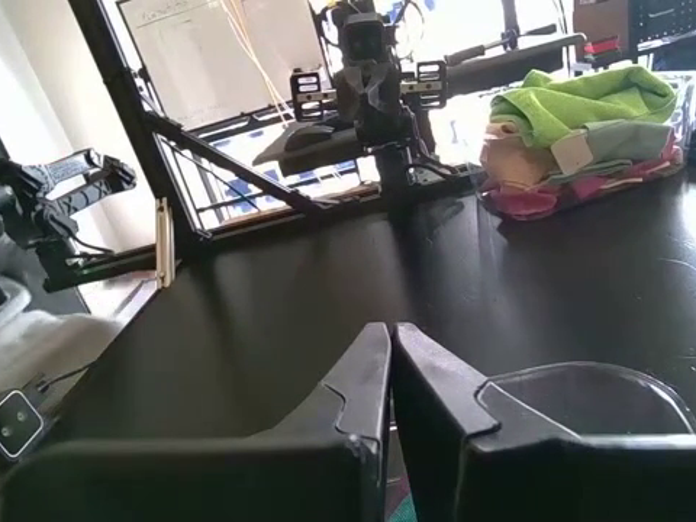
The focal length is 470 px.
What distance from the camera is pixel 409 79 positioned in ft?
1.868

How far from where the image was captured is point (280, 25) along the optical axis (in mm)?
3084

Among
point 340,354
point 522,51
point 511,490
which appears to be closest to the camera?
point 511,490

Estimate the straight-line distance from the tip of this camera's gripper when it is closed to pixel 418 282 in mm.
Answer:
388

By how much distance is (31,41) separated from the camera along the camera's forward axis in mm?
2876

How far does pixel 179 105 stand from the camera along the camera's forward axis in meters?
3.473

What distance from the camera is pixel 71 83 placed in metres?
2.981

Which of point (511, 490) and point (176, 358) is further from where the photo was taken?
point (176, 358)

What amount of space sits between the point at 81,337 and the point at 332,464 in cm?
67.4

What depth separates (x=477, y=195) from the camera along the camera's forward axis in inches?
25.84

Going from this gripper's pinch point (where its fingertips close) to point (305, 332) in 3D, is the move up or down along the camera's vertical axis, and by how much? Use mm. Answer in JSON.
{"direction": "down", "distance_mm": 52}

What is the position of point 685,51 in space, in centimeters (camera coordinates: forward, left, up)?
(212.3, -154.4, 96.0)

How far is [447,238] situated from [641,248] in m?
0.208

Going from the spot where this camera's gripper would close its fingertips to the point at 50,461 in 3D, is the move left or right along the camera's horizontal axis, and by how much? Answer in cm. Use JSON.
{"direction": "left", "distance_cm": 3.4}

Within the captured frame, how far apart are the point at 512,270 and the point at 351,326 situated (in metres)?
0.167

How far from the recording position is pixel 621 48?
1982 millimetres

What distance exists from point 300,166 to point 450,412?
1108mm

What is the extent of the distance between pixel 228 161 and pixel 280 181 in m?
0.087

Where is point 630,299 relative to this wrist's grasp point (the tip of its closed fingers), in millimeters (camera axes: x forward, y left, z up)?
(262, -214, -12)

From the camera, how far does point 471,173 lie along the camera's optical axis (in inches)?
28.41

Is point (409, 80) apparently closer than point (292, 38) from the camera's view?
Yes

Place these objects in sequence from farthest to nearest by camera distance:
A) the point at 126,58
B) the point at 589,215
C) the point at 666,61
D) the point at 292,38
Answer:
the point at 292,38 → the point at 666,61 → the point at 126,58 → the point at 589,215

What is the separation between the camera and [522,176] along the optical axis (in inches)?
21.88

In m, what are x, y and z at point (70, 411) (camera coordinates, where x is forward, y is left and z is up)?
(0.448, 0.266, -0.144)

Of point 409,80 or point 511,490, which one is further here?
point 409,80

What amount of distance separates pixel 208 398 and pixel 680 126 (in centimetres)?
59.2

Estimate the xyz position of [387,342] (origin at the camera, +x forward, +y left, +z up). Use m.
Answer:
(0.092, -0.008, -0.016)
